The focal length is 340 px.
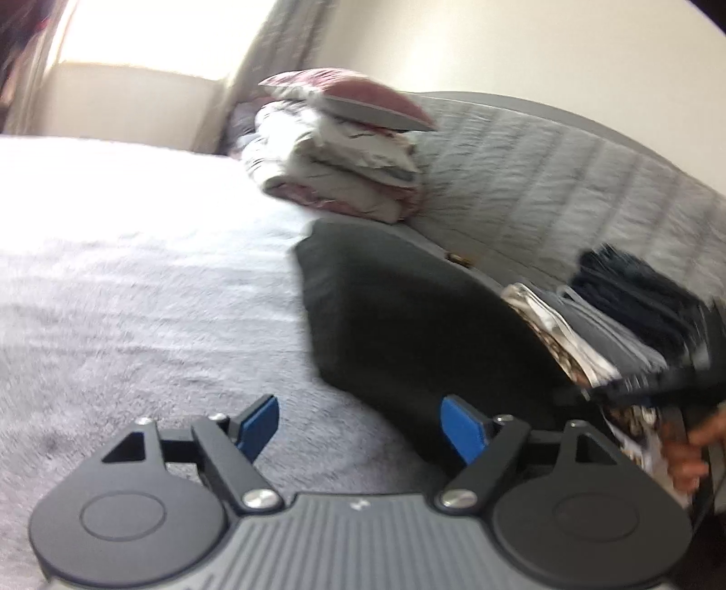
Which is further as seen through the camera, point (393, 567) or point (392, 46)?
point (392, 46)

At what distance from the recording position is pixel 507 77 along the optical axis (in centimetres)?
103.1

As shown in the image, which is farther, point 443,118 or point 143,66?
point 143,66

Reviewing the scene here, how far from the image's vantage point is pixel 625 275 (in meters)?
0.44

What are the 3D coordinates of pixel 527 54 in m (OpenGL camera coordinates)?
(0.689, 1.095, -0.946)

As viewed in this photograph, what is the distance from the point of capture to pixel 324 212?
0.96 metres

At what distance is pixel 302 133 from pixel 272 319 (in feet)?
2.42

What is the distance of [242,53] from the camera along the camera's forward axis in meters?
1.70

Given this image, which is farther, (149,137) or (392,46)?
(149,137)

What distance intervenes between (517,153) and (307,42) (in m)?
2.00

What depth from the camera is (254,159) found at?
3.529ft

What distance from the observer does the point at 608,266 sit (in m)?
0.47

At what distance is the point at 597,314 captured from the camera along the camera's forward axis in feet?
1.54

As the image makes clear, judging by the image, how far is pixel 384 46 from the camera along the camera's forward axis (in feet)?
5.31

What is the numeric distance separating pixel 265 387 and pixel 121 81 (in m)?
2.56

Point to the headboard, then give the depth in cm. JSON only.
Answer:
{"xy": [543, 182], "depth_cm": 87.0}

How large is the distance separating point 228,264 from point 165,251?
0.09 meters

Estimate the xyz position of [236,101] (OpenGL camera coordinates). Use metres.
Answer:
(-0.858, 1.518, -1.884)

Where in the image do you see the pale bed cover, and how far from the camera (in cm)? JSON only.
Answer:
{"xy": [137, 281], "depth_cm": 31.5}

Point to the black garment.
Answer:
[407,318]
